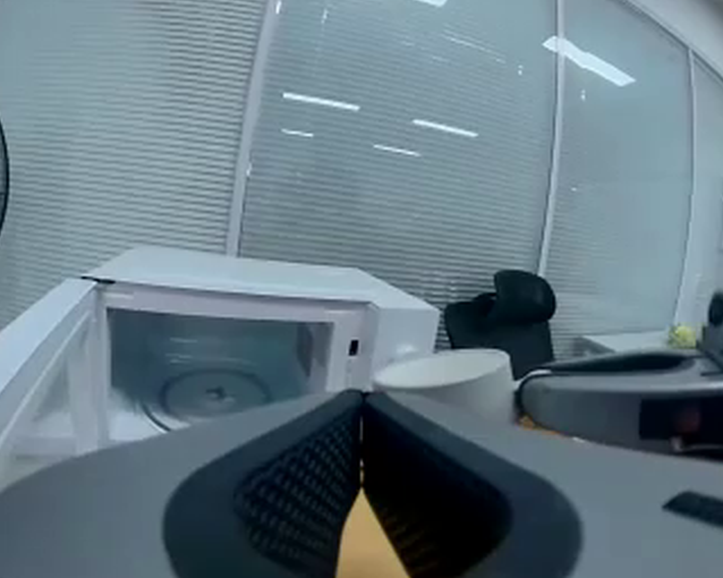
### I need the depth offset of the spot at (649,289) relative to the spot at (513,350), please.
The spot at (649,289) sits 14.7 inches further back.

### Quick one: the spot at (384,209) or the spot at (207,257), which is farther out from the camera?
The spot at (384,209) is further away.

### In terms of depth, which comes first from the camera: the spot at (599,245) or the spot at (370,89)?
Closer: the spot at (370,89)

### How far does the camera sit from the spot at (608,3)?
Its depth is about 42.5 inches.

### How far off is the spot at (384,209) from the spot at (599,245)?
Roughly 38.5 inches.

